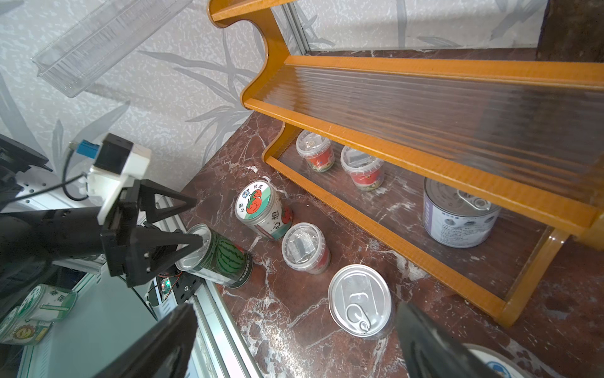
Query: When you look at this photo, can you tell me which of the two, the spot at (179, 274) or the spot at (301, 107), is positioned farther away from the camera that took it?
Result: I'd go with the spot at (179, 274).
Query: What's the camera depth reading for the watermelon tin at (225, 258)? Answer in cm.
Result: Roughly 36.5 cm from the viewpoint.
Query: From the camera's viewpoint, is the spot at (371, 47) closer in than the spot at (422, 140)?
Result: no
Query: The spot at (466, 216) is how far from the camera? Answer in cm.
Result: The camera is 21.6 cm from the spot at (466, 216).
